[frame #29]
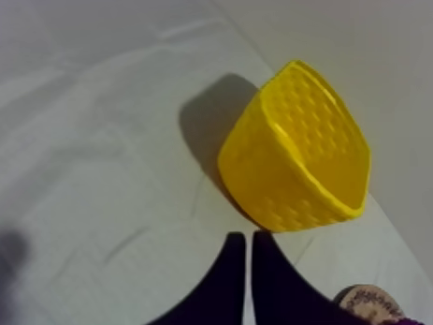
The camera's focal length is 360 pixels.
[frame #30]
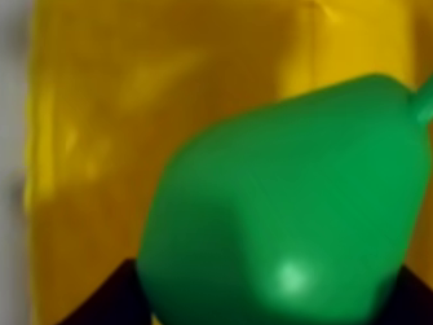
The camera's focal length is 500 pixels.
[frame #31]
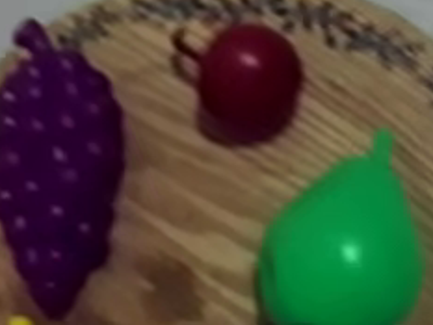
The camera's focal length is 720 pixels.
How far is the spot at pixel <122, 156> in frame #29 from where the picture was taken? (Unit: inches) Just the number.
14.5
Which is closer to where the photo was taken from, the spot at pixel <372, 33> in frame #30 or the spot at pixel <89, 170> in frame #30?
spot at pixel <89, 170> in frame #30
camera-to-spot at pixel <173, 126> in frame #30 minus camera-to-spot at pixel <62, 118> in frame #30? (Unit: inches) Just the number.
2.8
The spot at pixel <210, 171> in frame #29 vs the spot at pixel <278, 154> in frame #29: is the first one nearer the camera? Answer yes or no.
No
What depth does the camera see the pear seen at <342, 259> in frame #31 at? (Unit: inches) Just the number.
10.4
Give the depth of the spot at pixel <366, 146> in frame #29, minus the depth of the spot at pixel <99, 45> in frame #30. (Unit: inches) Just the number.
12.8
